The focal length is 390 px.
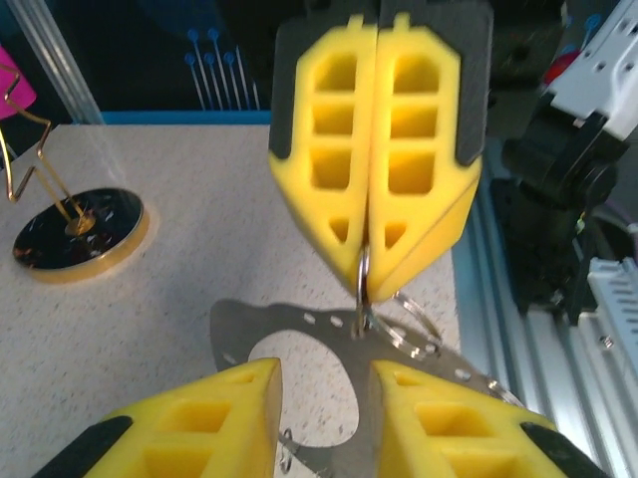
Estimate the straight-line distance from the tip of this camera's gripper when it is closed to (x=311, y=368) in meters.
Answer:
0.261

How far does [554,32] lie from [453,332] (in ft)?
0.945

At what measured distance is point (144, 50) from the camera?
68.4cm

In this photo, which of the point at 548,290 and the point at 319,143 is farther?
the point at 548,290

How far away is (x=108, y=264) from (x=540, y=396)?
45.5cm

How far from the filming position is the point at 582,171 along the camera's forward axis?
0.313 meters

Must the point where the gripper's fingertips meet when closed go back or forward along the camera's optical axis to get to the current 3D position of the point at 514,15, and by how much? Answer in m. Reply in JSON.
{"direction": "forward", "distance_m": 0.022}

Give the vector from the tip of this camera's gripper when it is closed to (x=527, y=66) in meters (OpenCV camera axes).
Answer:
(0.065, -0.089, 0.028)

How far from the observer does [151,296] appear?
0.416m

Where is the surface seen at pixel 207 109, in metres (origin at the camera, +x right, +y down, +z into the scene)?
(-0.214, -0.250, 0.746)

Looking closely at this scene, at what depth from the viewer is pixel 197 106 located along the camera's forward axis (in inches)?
29.31

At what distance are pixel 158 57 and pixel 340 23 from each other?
716 mm

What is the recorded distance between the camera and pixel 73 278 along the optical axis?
437 mm

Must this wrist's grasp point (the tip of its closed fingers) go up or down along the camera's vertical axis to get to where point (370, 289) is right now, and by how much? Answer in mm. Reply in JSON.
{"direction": "up", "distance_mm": 23}

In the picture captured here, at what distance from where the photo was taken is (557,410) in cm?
29.9

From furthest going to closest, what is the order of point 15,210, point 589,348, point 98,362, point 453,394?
point 15,210
point 98,362
point 589,348
point 453,394

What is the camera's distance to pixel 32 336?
1.284ft

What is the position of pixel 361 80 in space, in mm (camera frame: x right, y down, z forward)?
(10, -37, 92)

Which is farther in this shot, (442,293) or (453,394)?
(442,293)

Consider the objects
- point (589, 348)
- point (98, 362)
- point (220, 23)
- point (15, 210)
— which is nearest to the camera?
point (589, 348)

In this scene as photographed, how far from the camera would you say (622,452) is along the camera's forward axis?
27.5cm

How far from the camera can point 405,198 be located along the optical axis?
0.284ft

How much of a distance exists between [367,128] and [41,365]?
1.365 ft

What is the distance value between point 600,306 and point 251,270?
1.139 feet

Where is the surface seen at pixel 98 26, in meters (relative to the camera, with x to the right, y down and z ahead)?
(-0.384, -0.369, 0.668)

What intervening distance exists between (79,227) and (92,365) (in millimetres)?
195

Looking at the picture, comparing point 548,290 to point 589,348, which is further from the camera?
point 548,290
